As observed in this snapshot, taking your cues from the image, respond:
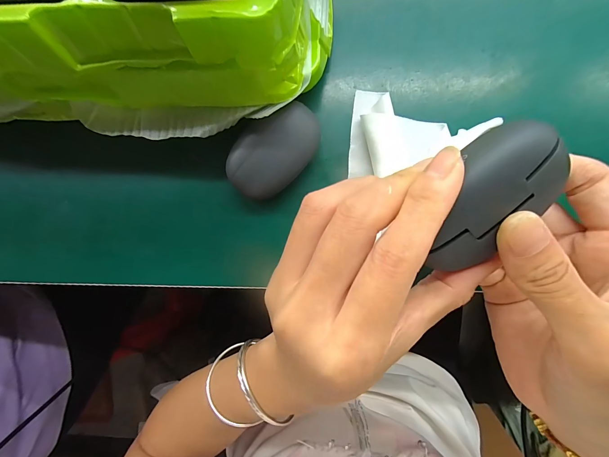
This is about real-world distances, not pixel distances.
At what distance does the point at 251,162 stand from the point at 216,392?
0.567 feet

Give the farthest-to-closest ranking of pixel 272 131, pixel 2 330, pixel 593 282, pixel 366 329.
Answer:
pixel 2 330, pixel 272 131, pixel 593 282, pixel 366 329

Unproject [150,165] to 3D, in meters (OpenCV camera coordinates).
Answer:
(-0.139, -0.057, 0.256)

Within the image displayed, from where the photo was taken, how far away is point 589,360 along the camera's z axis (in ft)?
0.327

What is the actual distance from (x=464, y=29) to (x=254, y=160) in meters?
0.165

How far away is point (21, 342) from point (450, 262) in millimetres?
543

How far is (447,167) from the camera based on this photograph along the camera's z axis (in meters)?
0.105

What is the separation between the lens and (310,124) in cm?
18.2

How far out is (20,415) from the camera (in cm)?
37.7

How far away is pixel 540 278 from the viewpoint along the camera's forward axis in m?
0.110

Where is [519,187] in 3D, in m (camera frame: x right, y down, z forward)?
(0.081, -0.015, 0.106)

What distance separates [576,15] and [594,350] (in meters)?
0.213

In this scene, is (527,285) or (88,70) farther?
(88,70)

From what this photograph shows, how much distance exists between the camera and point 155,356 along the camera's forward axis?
2.565 feet

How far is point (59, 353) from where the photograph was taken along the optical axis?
413 mm

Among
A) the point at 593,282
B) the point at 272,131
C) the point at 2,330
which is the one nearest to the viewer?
the point at 593,282

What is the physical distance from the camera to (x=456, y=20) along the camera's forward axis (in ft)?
0.617

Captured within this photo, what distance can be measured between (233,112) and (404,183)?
0.374 ft

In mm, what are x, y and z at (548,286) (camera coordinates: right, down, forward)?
(94, 22, 109)

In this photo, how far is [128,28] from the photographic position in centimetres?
12.5

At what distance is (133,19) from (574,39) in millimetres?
259

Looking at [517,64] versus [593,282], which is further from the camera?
[517,64]

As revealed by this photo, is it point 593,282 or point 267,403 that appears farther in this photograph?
point 267,403
